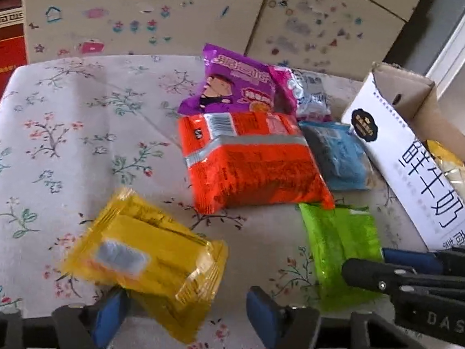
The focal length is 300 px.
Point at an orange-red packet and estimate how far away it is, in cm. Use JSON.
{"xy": [247, 158], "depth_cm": 20.0}
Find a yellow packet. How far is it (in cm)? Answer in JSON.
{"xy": [133, 247], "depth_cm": 15.5}
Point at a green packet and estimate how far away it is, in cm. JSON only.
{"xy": [342, 232], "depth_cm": 20.1}
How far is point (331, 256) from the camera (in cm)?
18.9
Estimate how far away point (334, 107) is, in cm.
33.5
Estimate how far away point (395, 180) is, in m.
0.25
